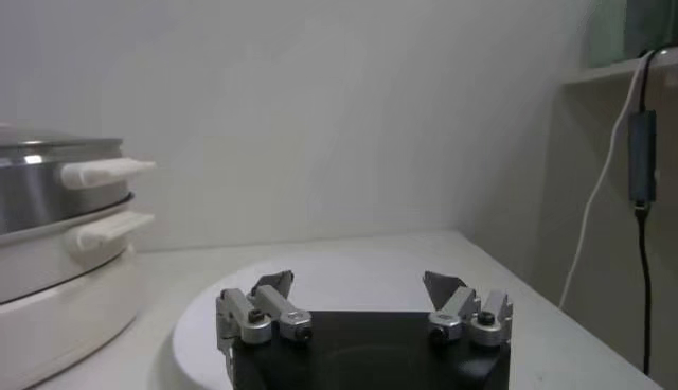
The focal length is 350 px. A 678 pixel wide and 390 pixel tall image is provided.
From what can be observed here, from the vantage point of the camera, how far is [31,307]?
0.309 meters

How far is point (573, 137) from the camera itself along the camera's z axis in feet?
2.292

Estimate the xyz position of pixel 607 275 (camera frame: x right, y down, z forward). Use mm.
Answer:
(587, 174, 762)

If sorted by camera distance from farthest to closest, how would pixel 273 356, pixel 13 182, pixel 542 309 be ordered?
pixel 542 309, pixel 13 182, pixel 273 356

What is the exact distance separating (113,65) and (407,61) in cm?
52.7

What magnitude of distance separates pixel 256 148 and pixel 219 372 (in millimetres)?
429

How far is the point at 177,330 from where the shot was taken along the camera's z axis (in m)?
0.348

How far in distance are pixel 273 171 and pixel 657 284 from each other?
0.758 metres

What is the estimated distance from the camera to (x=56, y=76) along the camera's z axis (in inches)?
23.87

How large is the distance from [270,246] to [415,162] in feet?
1.076

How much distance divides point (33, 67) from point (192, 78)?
0.885 ft

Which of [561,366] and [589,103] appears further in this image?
[589,103]

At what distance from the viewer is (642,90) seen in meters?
0.482

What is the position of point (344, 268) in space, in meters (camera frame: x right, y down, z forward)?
(0.003, 0.112, 0.542)

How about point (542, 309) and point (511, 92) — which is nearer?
point (542, 309)

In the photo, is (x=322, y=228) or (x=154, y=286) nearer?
(x=154, y=286)

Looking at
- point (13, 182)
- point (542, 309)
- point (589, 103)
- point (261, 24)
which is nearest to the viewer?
point (13, 182)

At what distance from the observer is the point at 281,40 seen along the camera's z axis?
0.620 meters

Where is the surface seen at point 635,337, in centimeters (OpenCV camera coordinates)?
(65.7, 31.7, 77.4)

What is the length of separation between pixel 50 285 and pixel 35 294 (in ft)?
0.039

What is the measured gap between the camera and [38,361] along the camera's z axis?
1.044 feet

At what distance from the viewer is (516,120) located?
0.684m

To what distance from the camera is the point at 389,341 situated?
14.1cm
